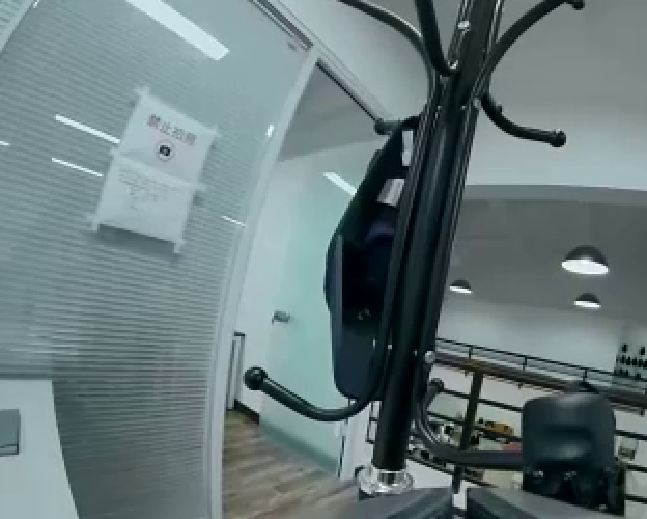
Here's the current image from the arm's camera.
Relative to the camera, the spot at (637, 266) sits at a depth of 225 cm.
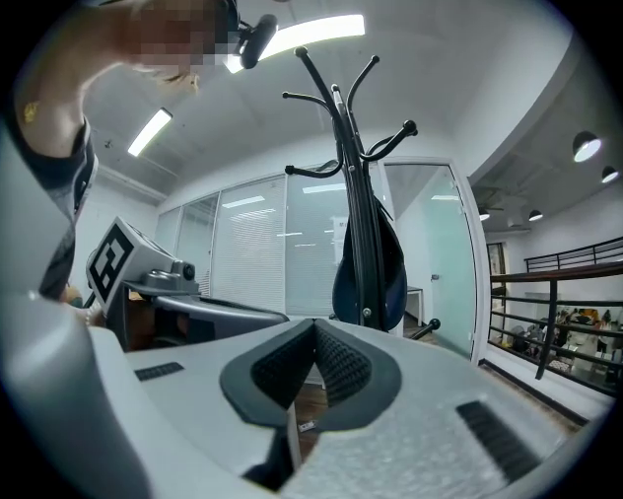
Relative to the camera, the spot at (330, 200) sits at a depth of 151 cm.
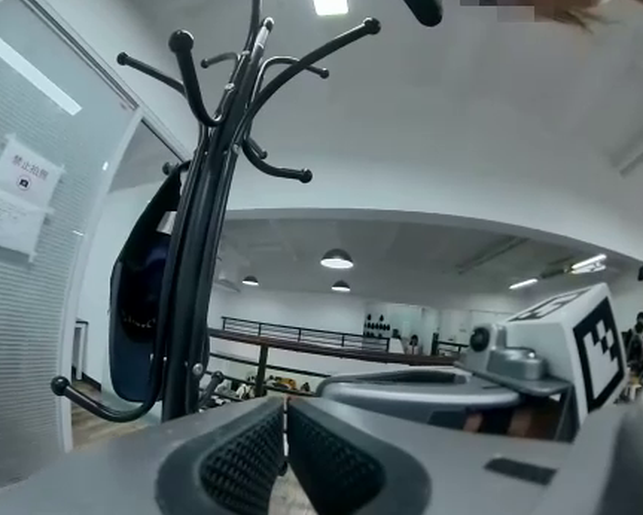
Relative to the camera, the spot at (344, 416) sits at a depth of 8 cm.
